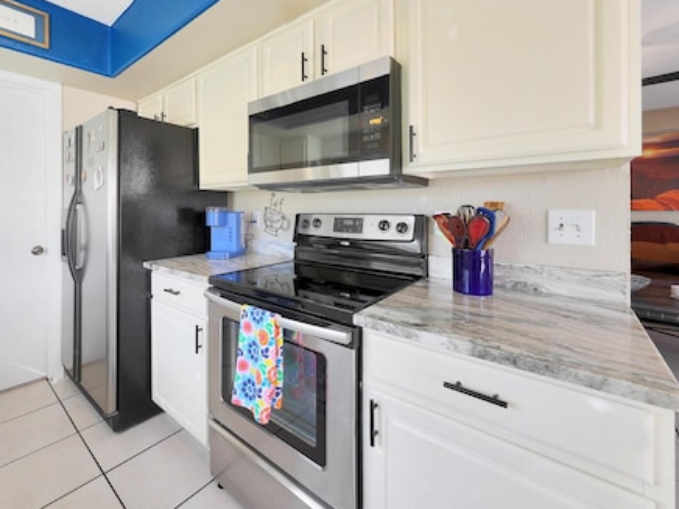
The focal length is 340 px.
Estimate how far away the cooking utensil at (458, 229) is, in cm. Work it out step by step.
Endpoints: (456, 215), (460, 248)
Real size ≈ 11.7 cm
Size in pixels = √((460 − 456)² + (248 − 215)²) = 33 px
Depth = focal length × real size ÷ size in pixels = 340 × 11.7 ÷ 33 = 120.5 cm
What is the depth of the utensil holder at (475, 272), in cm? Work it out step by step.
Endpoints: (472, 249), (472, 296)
Real size ≈ 16.1 cm
Size in pixels = 296 − 249 = 47 px
Depth = focal length × real size ÷ size in pixels = 340 × 16.1 ÷ 47 = 116.5 cm
